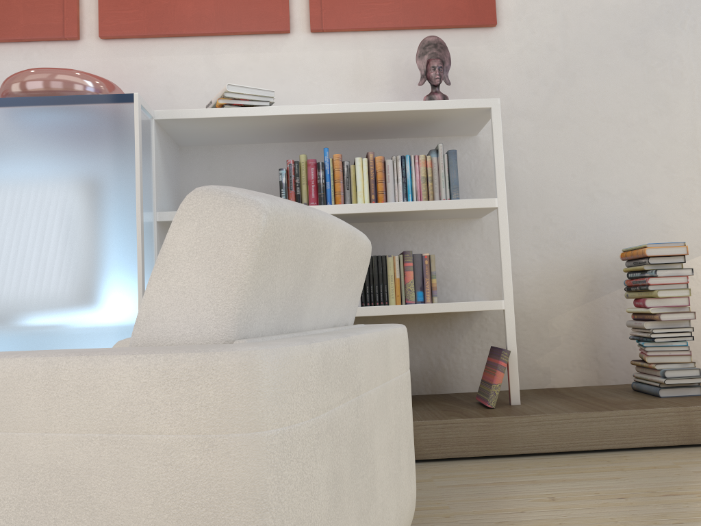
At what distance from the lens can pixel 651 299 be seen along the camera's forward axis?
9.15 ft

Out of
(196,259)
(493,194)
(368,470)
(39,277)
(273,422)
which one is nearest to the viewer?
(273,422)

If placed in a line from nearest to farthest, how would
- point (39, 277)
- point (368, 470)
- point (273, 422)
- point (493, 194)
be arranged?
point (273, 422) → point (368, 470) → point (39, 277) → point (493, 194)

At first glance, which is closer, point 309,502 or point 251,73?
point 309,502

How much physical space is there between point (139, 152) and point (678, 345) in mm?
2509

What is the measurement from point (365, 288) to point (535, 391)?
106 cm

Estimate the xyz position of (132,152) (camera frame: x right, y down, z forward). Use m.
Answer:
(-0.90, -0.46, 2.50)

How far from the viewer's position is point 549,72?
3.29m

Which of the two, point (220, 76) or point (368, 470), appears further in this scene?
point (220, 76)

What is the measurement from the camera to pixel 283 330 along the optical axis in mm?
1127

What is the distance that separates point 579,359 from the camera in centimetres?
317

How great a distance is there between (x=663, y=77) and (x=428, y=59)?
4.44 ft

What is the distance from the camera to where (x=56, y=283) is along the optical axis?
245cm

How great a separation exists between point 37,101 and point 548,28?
2.58 m

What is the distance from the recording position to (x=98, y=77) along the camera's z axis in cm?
273

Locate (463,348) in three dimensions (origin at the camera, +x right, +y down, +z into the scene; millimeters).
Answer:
(586, 444, 3160)

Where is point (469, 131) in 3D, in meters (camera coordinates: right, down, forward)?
(0.62, -0.69, 3.16)

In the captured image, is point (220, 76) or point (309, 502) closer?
point (309, 502)

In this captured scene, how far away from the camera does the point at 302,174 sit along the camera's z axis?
2829 mm

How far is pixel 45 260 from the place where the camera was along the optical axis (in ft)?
8.06

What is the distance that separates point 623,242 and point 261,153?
1.98m

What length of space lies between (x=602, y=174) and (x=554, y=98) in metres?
0.48

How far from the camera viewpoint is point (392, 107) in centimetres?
278
